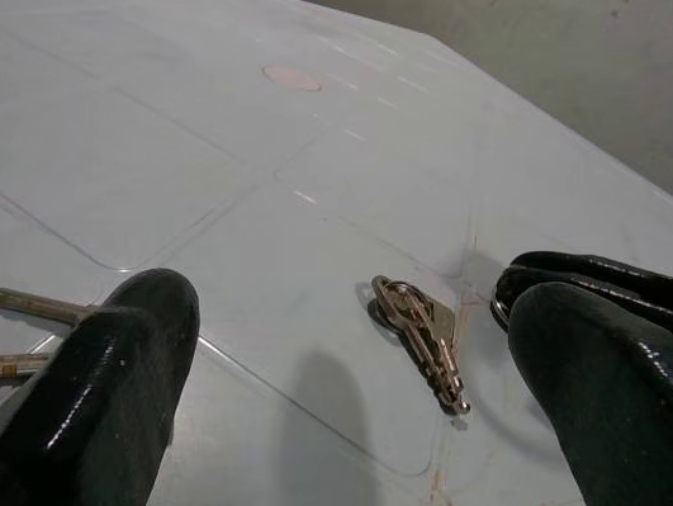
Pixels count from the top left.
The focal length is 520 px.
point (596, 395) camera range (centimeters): 7.7
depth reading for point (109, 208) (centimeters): 19.2
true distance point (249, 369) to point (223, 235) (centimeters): 6.9
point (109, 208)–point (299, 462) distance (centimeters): 12.0
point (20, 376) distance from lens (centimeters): 12.4
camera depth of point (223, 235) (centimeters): 20.2
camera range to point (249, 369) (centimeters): 15.0
